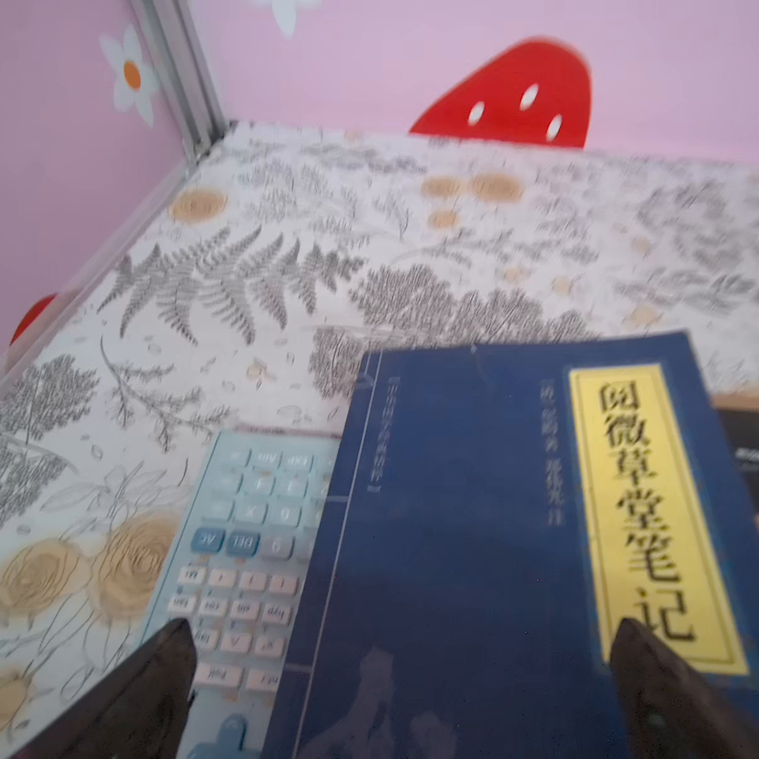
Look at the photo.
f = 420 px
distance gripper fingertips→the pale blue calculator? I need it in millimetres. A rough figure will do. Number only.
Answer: 95
